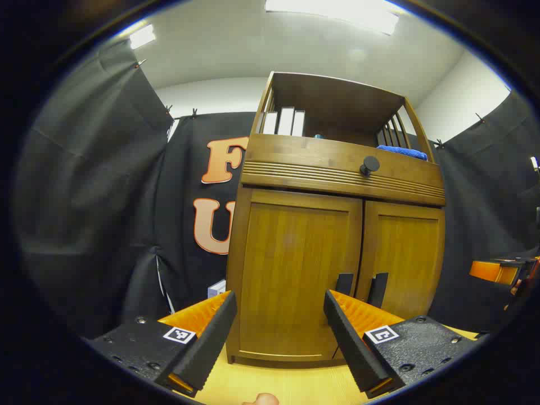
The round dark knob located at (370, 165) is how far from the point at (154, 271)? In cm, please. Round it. 114
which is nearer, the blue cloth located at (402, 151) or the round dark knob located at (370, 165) round dark knob
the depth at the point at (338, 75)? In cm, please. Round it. 185
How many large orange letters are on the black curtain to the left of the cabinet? Two
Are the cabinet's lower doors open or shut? Shut
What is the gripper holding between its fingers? The gripper isn't holding anything.
